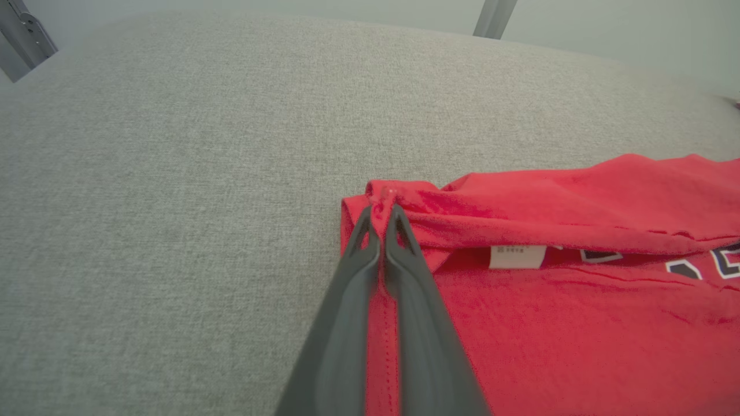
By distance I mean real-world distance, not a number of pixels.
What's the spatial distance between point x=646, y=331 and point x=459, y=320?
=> 9.9 cm.
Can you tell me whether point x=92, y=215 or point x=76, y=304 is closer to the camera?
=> Point x=76, y=304.
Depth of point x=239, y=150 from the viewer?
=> 17.6 cm.
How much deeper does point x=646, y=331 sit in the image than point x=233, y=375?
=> 2.2 cm.
